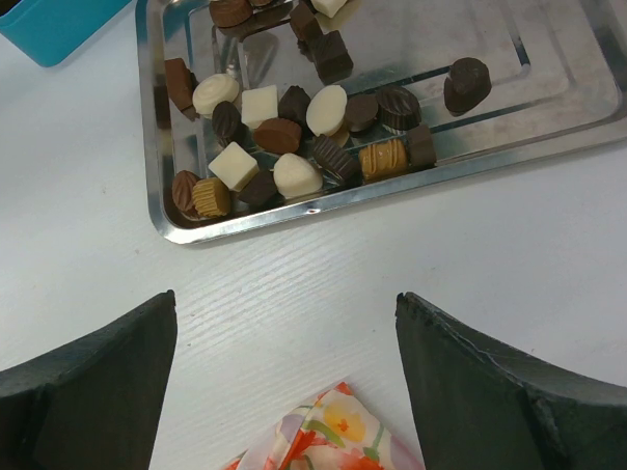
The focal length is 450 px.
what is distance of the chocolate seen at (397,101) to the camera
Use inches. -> Looks like 12.1in.
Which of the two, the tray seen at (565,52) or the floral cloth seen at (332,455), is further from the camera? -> Looks like the tray.
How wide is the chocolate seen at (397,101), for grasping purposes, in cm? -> I'd estimate 2.5cm.
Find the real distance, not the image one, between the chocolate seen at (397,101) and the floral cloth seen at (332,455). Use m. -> 0.232m or so.
